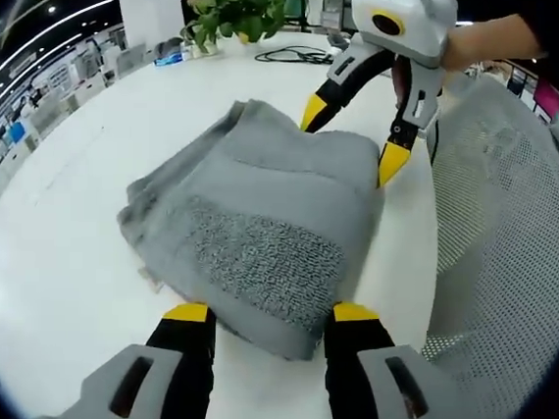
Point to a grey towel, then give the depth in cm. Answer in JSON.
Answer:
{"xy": [267, 215], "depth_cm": 12.6}

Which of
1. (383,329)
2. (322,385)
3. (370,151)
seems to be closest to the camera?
(383,329)

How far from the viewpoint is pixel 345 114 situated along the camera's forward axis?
11.25 inches

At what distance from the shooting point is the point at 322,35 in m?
1.138

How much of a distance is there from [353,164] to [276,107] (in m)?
0.190

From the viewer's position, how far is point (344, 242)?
0.118 meters

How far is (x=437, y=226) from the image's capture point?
0.165 metres

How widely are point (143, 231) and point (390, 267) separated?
0.629ft

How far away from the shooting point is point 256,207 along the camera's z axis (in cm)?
13.2

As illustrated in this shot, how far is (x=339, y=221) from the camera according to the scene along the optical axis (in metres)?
0.123

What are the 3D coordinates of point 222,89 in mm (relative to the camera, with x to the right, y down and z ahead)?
(-113, -236, 352)

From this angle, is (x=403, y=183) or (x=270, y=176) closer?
(x=270, y=176)

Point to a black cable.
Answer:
(295, 56)

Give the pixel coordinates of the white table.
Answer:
[59, 264]

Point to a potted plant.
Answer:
[235, 14]

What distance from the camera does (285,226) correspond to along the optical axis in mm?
119

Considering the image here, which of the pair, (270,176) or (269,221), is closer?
(269,221)

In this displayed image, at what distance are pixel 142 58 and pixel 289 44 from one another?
2373 millimetres

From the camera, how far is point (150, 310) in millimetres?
120

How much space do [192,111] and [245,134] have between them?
17.7 centimetres

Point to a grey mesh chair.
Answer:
(501, 254)

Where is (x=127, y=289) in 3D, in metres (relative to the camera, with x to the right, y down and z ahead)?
(-0.124, 0.066, 0.127)
